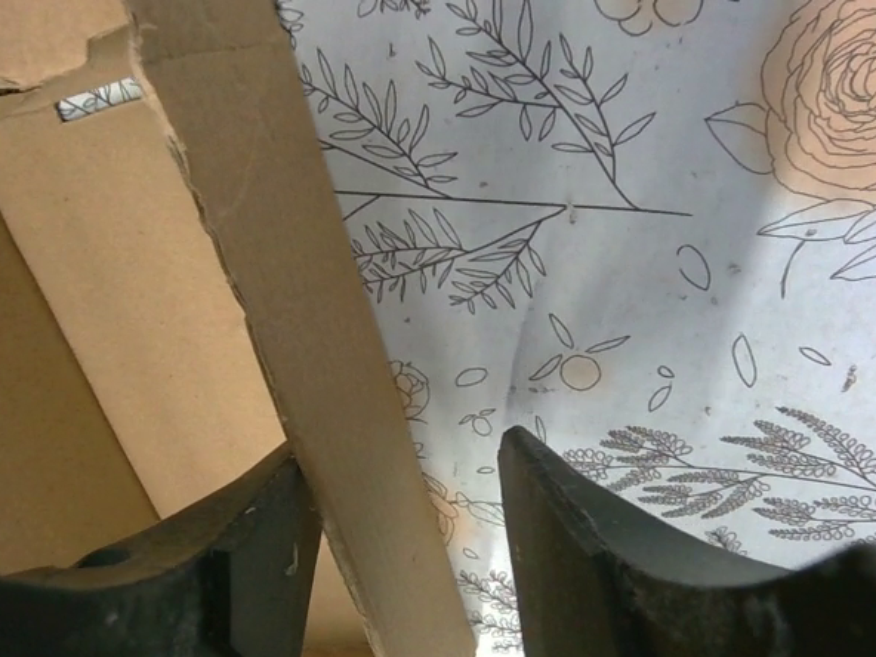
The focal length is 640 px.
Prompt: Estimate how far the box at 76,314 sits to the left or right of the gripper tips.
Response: Left by 0.090 metres

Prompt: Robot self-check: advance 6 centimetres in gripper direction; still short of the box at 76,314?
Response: No

